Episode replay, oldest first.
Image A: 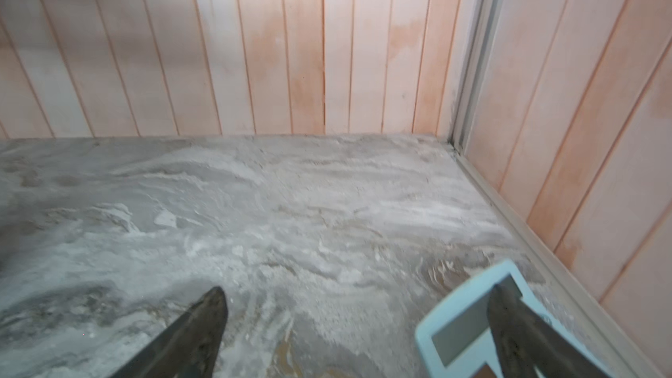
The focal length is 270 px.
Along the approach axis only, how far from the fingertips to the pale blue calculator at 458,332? 0.058m.
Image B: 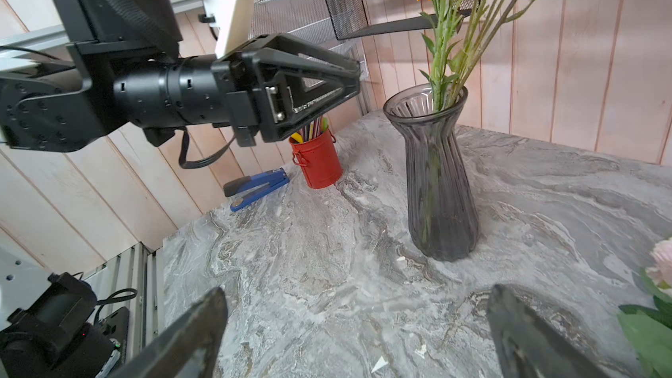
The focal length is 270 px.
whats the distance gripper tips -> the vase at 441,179 0.237m.
